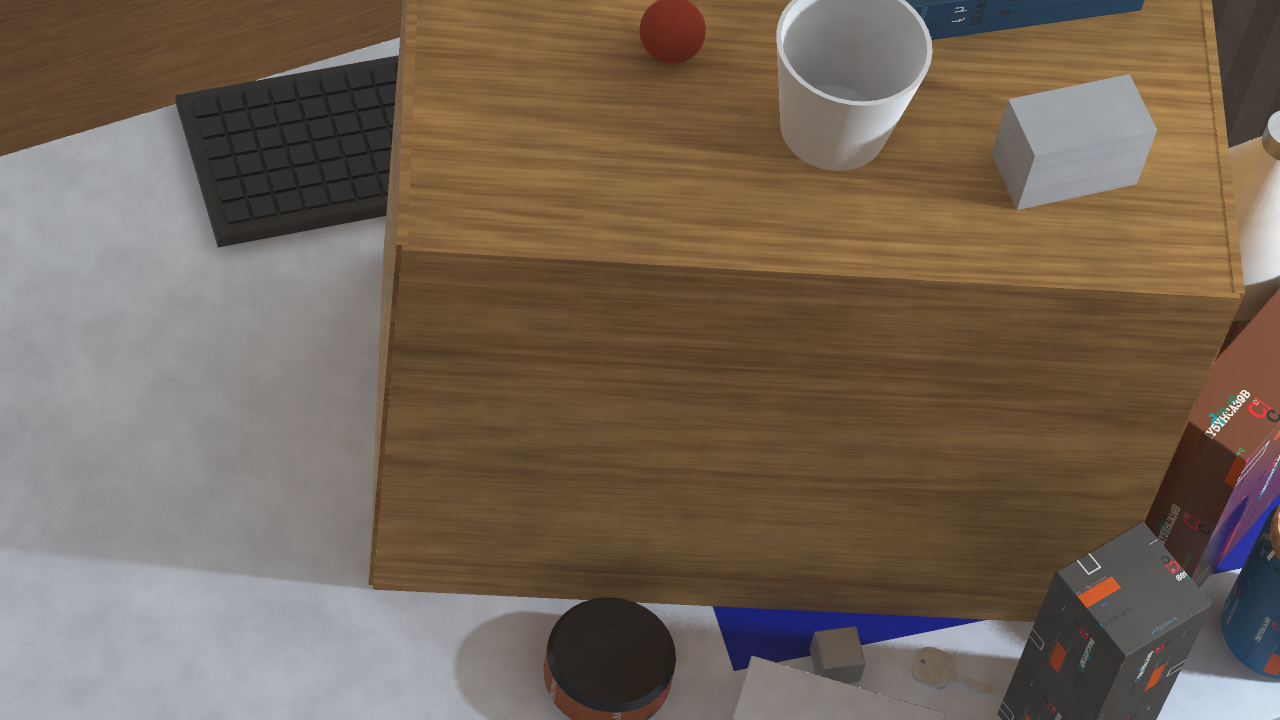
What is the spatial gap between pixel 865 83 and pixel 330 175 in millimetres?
542

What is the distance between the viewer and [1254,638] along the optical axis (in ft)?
7.81

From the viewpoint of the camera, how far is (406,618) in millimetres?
2369

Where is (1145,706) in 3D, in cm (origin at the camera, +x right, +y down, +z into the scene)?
(32.7, 22.4, 230.3)

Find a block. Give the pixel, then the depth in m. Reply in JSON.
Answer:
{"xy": [838, 654], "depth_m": 2.355}

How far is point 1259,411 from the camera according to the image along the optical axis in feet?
7.46

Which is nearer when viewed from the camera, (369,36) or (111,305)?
(111,305)

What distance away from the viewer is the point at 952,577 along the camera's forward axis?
2.37 metres

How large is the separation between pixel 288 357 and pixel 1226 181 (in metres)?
0.69

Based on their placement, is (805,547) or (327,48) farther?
(327,48)

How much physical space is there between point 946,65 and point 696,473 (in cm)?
30.6

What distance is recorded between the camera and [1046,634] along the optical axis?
7.425ft

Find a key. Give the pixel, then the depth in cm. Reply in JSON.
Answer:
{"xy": [942, 671], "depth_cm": 238.5}

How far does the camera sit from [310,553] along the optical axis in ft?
7.83

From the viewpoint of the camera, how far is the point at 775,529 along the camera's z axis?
2.31 m

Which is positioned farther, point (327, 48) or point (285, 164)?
point (327, 48)

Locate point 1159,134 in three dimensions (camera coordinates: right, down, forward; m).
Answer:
(0.313, -0.136, 2.148)

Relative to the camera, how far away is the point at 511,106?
83.03 inches

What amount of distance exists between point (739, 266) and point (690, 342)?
0.08 meters
